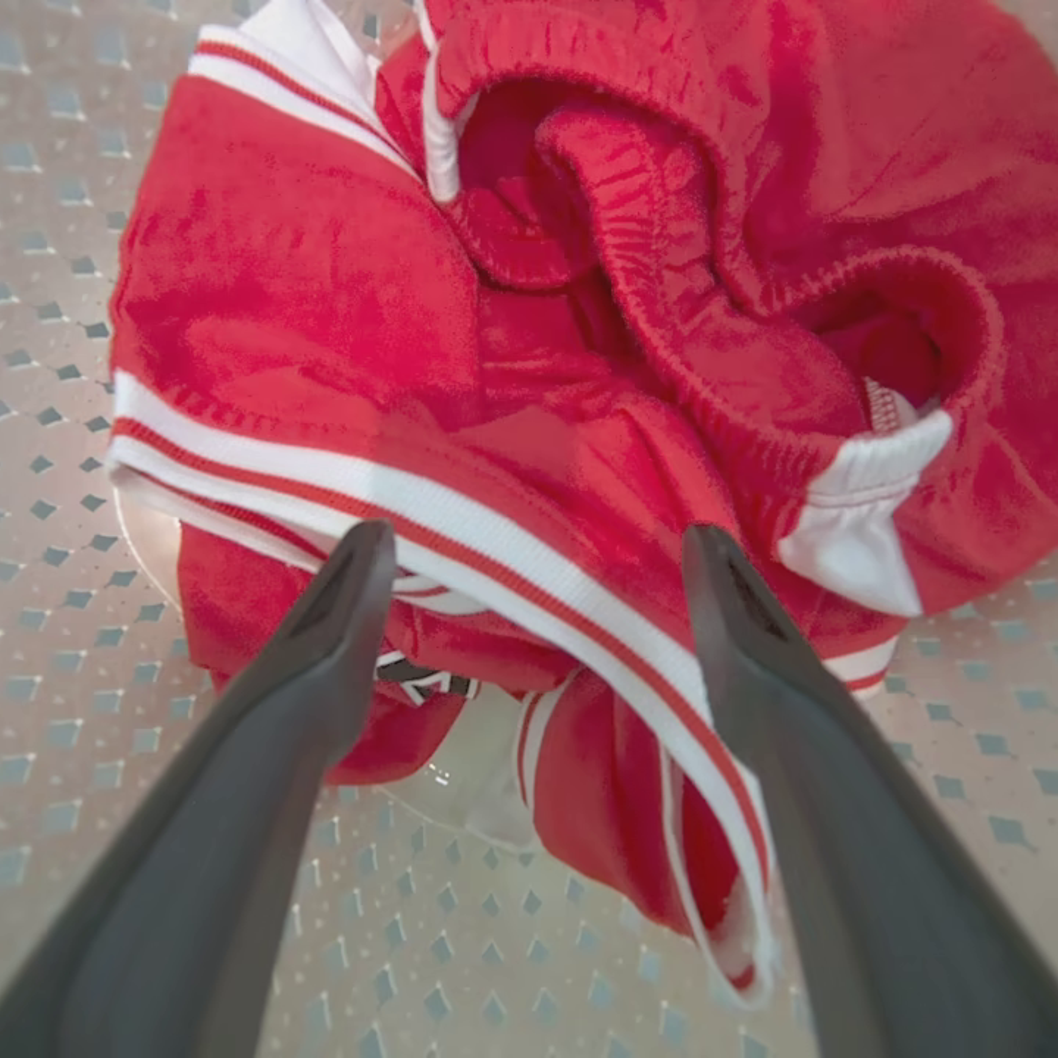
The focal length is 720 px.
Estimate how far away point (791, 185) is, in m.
0.17
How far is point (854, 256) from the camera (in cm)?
16.4
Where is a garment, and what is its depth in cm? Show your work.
Location: (638, 269)
Opposite edges: (184, 78), (999, 584)
Size in pixels = √((999 - 184)² + (584 - 78)²) = 959 px
True size ≈ 20.0 cm
Distance from the camera = focal length · true size / size in pixels = 720 · 20.0 / 959 = 15.0 cm
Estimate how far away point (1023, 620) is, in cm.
17.3
